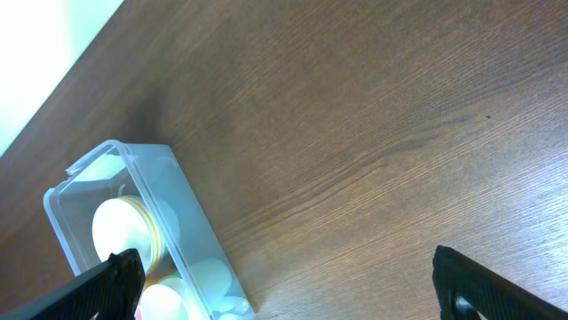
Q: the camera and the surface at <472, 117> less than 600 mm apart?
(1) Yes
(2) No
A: 1
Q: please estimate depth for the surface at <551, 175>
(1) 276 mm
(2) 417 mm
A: 1
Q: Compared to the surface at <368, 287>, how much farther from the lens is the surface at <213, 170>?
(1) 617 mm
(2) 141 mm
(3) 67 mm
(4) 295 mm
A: 3
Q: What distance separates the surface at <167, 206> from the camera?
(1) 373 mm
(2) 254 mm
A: 1
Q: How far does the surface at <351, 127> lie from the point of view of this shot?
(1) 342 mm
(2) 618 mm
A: 1
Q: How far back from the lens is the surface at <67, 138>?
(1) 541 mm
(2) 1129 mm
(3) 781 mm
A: 1
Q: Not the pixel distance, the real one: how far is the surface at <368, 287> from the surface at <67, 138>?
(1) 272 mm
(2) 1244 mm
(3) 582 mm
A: 3
